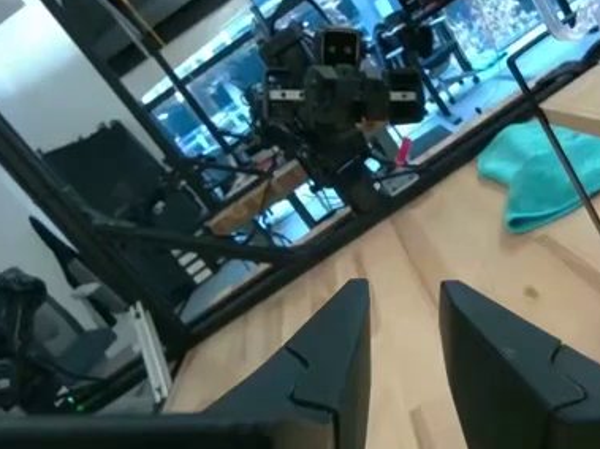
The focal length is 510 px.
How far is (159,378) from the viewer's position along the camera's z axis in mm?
743

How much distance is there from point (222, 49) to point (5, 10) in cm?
165.8

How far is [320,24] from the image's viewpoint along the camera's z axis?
23.11 inches

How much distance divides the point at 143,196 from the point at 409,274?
171.3cm

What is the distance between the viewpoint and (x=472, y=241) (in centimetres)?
52.6

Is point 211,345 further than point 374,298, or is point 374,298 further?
point 211,345

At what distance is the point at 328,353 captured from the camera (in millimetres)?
72

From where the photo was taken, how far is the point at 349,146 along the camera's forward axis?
73.5 cm

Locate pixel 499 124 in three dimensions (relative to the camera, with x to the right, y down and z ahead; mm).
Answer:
(299, -151, 740)

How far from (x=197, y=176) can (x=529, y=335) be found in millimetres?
2381

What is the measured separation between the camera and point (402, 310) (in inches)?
19.65

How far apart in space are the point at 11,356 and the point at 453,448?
74.0 centimetres

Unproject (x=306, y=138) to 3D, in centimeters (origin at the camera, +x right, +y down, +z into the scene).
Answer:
(1.1, -12.2, 73.4)

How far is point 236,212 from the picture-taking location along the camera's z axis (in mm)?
1818

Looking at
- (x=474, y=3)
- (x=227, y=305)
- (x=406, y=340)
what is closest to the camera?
(x=406, y=340)

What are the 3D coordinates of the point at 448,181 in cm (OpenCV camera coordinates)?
(21.3, -6.2, 71.8)

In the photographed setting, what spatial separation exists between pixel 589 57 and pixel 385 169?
33.5cm

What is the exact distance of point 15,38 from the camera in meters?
4.117

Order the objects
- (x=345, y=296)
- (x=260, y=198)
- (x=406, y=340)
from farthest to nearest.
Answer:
(x=260, y=198) > (x=406, y=340) > (x=345, y=296)

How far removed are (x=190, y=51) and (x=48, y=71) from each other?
123.8cm

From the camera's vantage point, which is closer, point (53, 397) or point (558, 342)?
point (558, 342)

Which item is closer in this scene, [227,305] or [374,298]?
[374,298]

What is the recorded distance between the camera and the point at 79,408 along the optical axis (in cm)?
87.3
